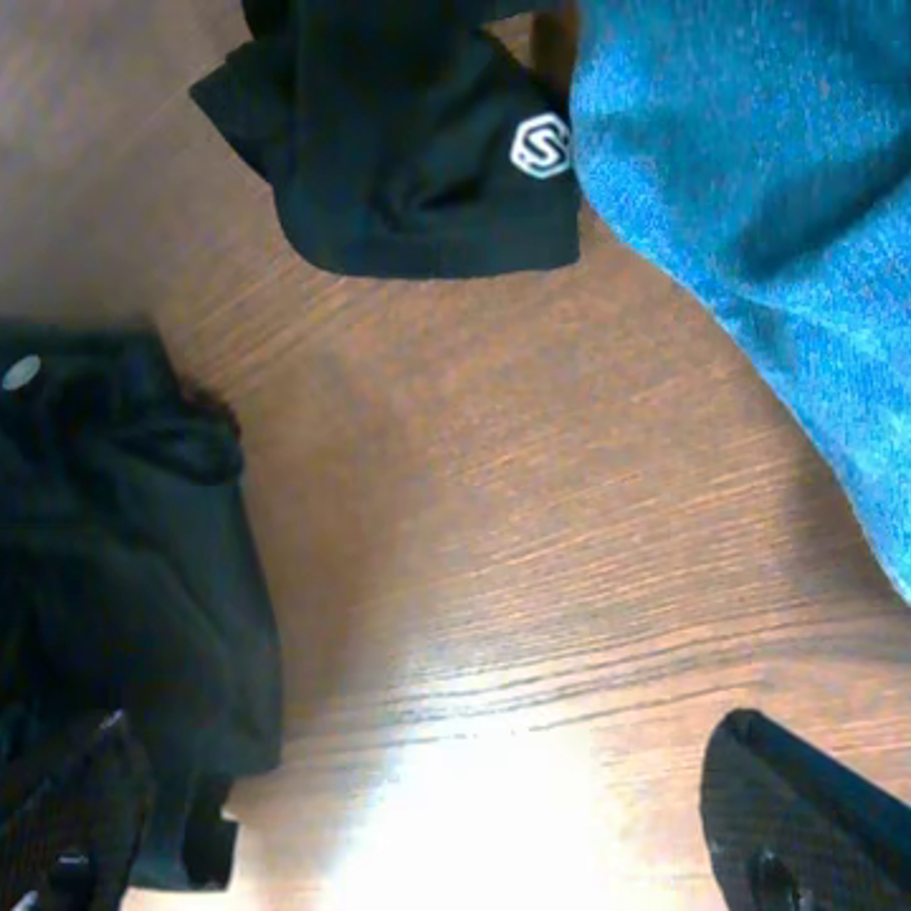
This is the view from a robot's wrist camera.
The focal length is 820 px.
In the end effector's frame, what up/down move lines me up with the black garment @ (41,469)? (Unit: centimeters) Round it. down 7 cm
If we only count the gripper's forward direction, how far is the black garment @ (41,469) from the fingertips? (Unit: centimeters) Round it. 23 cm
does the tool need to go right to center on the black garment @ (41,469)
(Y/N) N
